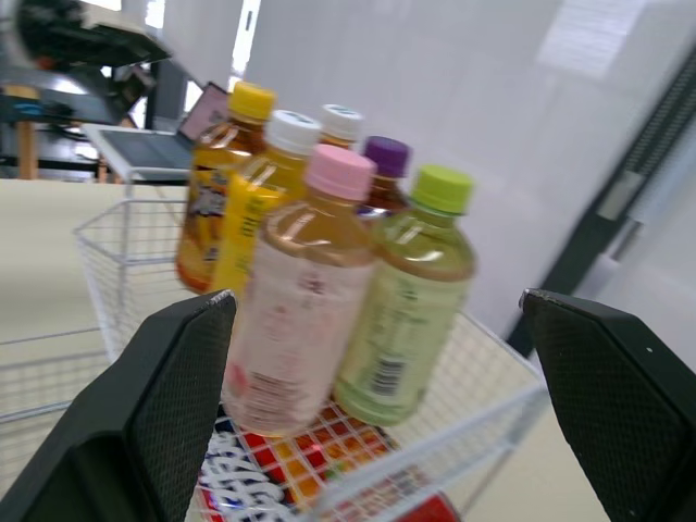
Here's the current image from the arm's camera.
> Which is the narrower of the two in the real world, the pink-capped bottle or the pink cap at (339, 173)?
the pink cap
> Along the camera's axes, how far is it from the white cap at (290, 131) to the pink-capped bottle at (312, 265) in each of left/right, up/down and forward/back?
right by 1.7 cm, down by 8.0 cm and back by 4.8 cm
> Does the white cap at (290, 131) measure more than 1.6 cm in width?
yes
